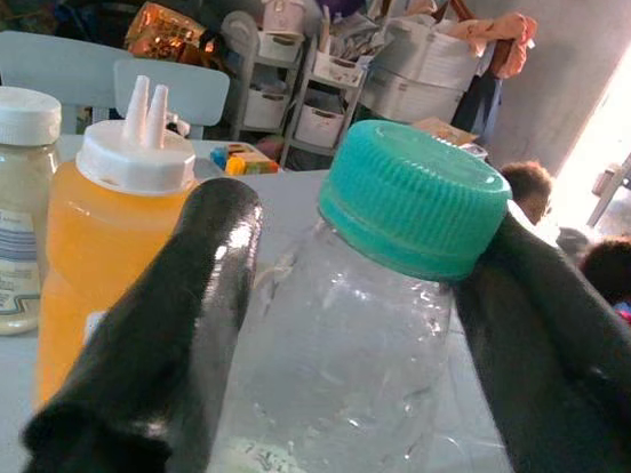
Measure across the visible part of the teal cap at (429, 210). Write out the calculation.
Physical size ~ 2.9 cm
Endpoints: (334, 163), (490, 241)
Apparent size = sqrt((490 - 334)**2 + (241 - 163)**2) = 174 px
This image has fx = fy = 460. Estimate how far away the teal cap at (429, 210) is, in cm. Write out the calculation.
Depth = focal length * physical size / apparent size = 460 * 2.9 / 174 = 7.7 cm
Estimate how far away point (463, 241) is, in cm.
7.3
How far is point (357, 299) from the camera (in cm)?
8.4
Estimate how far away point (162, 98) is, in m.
0.16
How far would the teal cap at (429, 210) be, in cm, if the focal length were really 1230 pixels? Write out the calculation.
Depth = focal length * physical size / apparent size = 1230 * 2.9 / 174 = 20.5 cm
